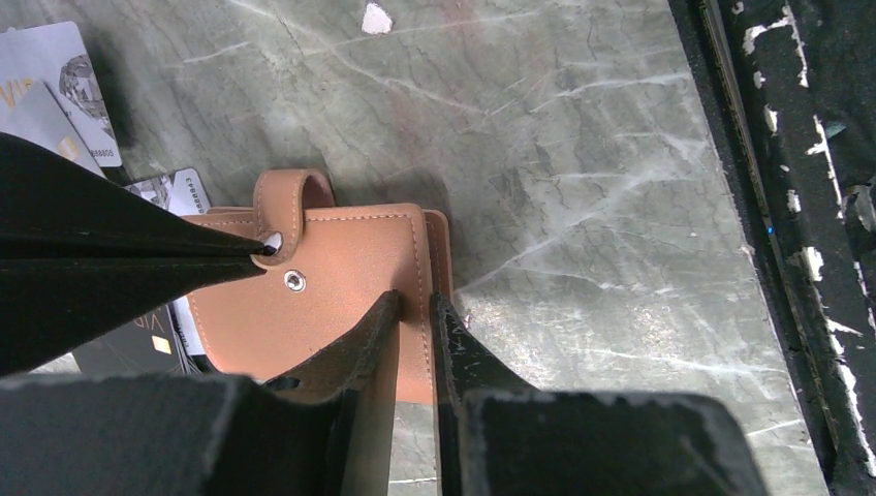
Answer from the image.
Question: Along the approach direction, how far must the gripper still advance to reach the silver VIP card located at (43, 56)?
Answer: 88 millimetres from the fingertips.

Question: What's the horizontal offset of the silver VIP card located at (43, 56) from the tool tip in this view?
Answer: 151 millimetres left, approximately.

